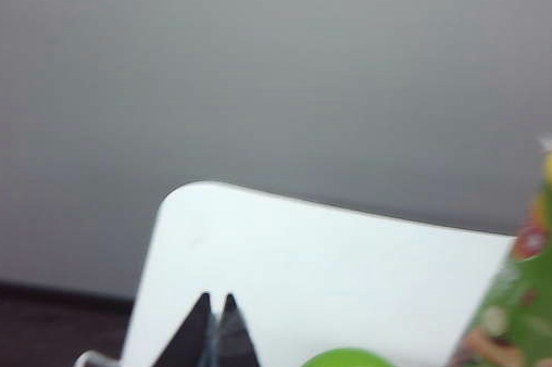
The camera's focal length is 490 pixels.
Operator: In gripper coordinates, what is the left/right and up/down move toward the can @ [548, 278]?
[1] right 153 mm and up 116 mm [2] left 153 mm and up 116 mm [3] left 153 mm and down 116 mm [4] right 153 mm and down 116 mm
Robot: [4] right 153 mm and down 116 mm
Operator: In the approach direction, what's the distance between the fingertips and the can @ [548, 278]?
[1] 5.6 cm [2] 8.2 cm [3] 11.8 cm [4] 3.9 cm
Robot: [3] 11.8 cm
